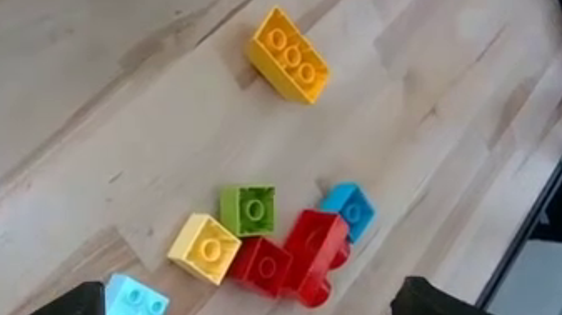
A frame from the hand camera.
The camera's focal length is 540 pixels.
Q: How far away from the viewer does point (207,299) sit?
A: 0.343 m.
Q: How far from the camera would you say point (554,62) is?
A: 0.661 m.
Q: depth of point (386,180)
A: 0.465 m.
Q: Camera-to-point (212,102) range?
A: 0.353 m.
Q: How far is point (277,62) from where the picture was taken?
A: 0.364 m.
Q: What distance separates point (15,52) from the camera?
A: 0.272 m.
Q: What distance is point (165,250) from the camera at?
A: 0.325 m.
